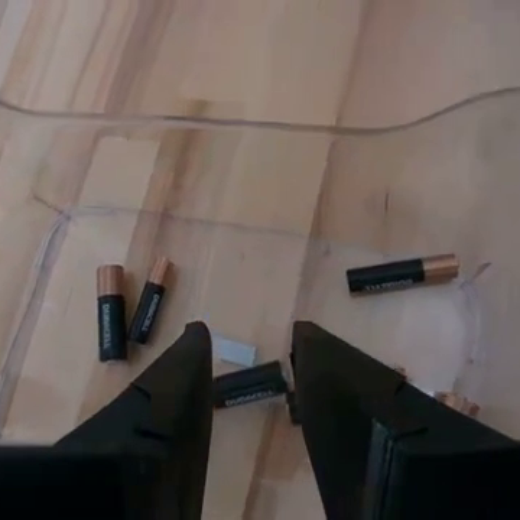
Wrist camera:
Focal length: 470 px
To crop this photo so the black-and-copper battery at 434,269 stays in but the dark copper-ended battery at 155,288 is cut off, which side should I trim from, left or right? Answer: left
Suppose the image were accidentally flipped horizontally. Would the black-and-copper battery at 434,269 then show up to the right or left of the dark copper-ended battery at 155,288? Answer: left
